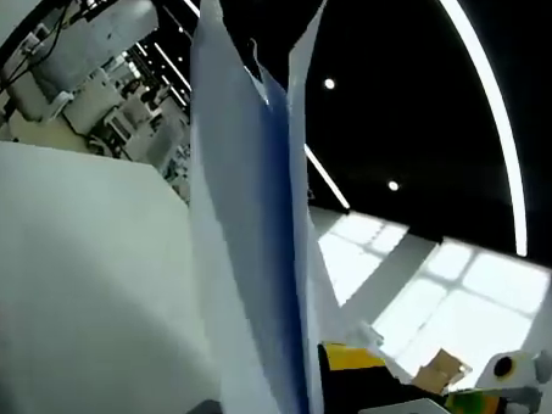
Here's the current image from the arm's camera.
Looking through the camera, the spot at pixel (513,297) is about 66.1 inches away.
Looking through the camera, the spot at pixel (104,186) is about 11.8 inches away.
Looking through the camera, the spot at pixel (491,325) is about 66.4 inches away.
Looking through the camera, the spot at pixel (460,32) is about 40.4 inches away.
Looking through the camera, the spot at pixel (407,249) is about 132.9 inches away.
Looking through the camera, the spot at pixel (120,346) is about 4.6 inches away.
